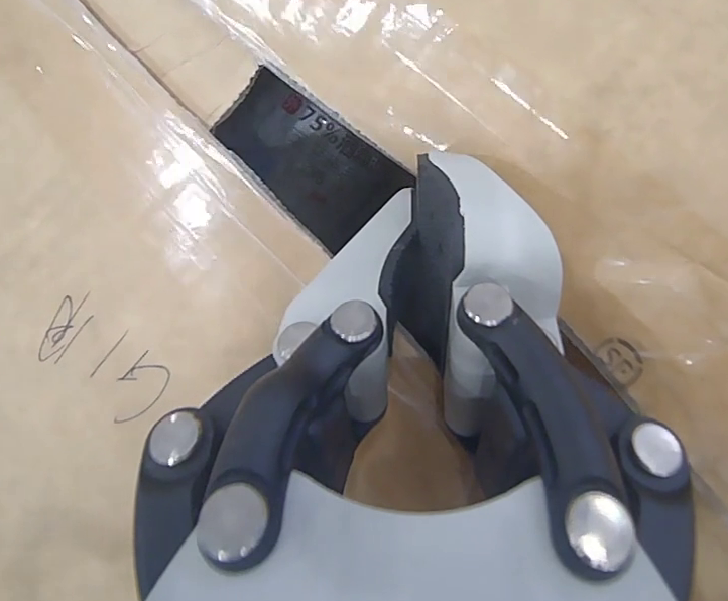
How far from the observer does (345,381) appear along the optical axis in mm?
87

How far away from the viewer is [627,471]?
0.071 metres

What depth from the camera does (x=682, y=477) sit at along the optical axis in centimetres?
6.9

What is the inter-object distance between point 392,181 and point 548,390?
0.097 m

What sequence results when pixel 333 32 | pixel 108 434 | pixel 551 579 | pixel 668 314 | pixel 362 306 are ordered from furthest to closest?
pixel 108 434 > pixel 333 32 > pixel 668 314 > pixel 362 306 > pixel 551 579

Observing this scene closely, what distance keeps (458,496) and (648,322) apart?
0.070 meters

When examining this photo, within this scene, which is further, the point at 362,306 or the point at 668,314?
the point at 668,314

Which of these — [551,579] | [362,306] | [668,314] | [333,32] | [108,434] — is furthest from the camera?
[108,434]

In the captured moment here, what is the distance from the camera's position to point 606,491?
0.065m

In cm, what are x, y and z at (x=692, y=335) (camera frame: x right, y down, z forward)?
(8.9, 1.1, 12.5)

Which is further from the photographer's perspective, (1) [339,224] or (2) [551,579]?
(1) [339,224]

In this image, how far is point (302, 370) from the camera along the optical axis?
84 mm

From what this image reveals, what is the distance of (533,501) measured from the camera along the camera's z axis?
0.219ft

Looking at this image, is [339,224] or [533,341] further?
[339,224]

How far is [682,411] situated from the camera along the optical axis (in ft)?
0.420

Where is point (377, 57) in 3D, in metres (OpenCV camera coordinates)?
(0.002, -0.081, 0.153)

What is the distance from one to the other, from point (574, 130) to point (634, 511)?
0.343ft

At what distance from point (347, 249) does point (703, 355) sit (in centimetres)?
10.0

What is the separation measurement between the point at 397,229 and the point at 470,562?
69mm

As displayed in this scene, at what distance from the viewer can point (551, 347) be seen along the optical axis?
81 mm

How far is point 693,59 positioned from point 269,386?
14.0 centimetres

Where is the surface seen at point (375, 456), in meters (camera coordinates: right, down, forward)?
(0.003, 0.043, 0.147)

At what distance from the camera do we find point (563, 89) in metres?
0.132
